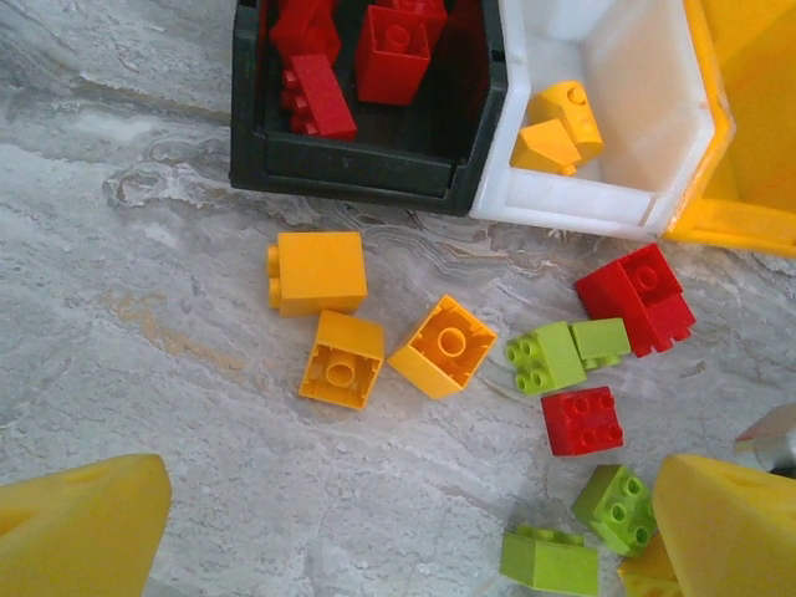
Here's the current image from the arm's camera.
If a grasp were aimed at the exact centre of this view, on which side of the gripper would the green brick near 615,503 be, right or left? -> right
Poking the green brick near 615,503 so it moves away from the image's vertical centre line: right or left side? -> left
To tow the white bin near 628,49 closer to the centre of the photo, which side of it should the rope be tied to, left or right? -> left
